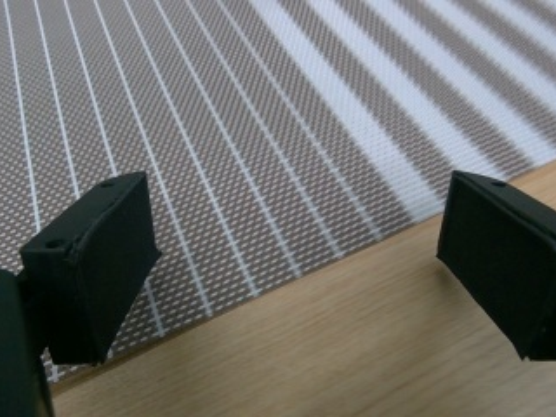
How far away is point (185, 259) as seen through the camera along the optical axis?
10.6cm

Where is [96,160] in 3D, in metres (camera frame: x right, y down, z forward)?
(-0.060, -0.016, 0.125)

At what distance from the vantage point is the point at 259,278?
103 mm

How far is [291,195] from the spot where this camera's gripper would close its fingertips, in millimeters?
8

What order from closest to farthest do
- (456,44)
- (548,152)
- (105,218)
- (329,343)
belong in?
(105,218), (329,343), (548,152), (456,44)

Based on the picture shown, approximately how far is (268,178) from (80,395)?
7.6 cm

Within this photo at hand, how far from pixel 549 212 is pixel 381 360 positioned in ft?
0.161

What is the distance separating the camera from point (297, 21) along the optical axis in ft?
0.527

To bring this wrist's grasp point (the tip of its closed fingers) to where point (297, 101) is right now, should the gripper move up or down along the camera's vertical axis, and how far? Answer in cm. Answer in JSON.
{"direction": "up", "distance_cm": 3.4}

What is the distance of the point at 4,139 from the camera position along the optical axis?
0.130 meters

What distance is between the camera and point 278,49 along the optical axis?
151mm

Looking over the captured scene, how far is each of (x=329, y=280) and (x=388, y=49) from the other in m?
0.100

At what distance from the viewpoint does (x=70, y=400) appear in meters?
0.088

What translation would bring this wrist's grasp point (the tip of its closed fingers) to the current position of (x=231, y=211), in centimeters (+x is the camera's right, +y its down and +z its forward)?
(-1.8, 0.5, 0.6)

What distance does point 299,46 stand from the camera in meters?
0.152

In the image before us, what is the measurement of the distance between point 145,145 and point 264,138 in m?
0.041

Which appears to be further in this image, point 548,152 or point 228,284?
point 548,152

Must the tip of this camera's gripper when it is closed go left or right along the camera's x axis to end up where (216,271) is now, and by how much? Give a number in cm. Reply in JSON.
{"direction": "left", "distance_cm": 2.1}

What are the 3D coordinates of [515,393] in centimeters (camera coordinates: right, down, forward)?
(5.5, 4.3, 8.7)

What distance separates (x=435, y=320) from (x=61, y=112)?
14.1 centimetres

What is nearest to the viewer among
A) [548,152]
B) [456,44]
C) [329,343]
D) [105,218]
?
[105,218]

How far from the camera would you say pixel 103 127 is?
0.132 meters

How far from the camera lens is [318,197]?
0.115m

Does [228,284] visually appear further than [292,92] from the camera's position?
No

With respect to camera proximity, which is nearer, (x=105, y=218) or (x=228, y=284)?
(x=105, y=218)

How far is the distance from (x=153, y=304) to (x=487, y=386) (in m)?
0.085

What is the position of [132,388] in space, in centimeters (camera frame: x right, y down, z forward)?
(-3.5, 4.3, 8.9)
